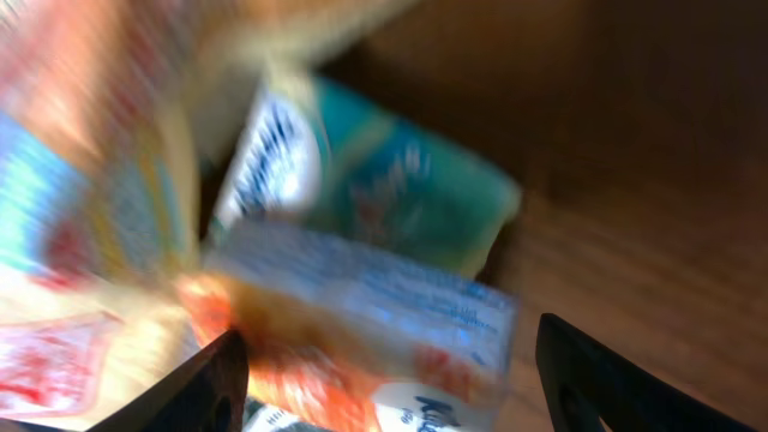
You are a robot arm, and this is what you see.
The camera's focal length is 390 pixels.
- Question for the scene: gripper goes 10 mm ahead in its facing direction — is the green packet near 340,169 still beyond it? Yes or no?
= Yes
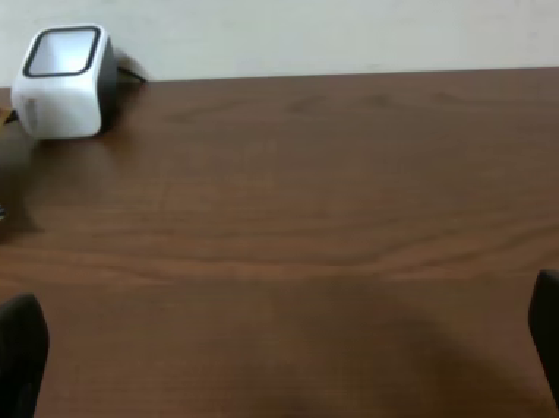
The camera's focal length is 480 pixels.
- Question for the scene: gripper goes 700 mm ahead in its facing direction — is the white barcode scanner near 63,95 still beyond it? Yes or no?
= No
